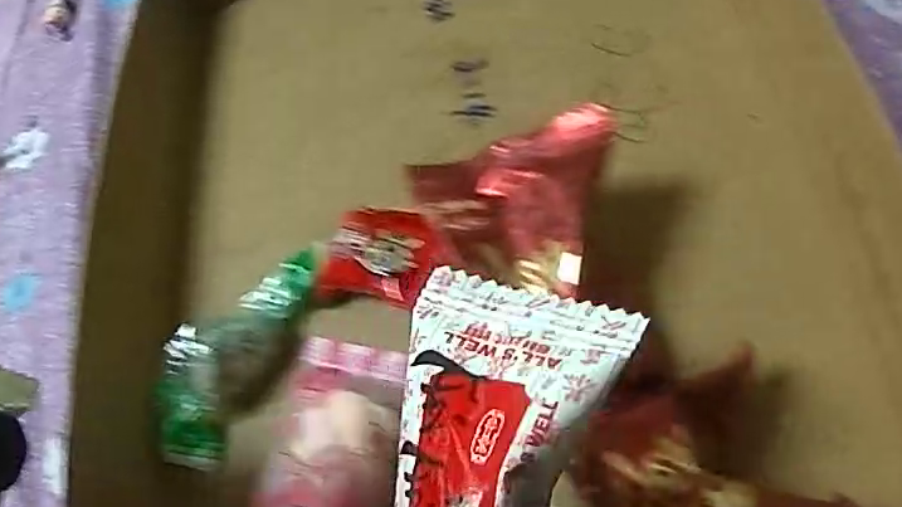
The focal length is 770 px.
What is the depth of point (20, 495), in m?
0.224
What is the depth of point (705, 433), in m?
0.157
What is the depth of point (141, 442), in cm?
20.4
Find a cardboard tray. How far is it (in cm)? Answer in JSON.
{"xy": [403, 10], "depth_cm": 25.7}
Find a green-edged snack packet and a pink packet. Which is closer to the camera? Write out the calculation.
Green-edged snack packet: at (220, 362), depth ≈ 20.1 cm
Pink packet: at (326, 476), depth ≈ 17.5 cm
Compare the depths: 17.5 < 20.1
Closer: pink packet
